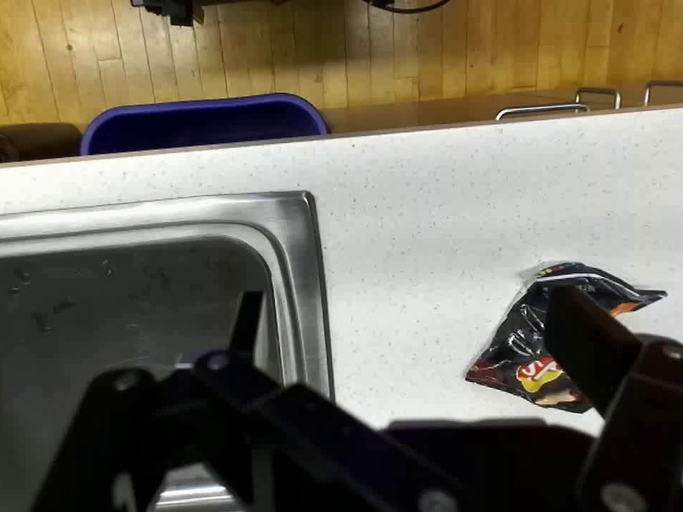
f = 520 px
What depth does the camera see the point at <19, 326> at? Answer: The depth is 23.8 inches.
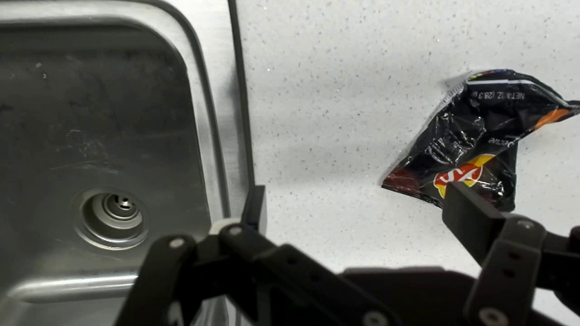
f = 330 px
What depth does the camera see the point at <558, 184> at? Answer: The depth is 14.8 inches.
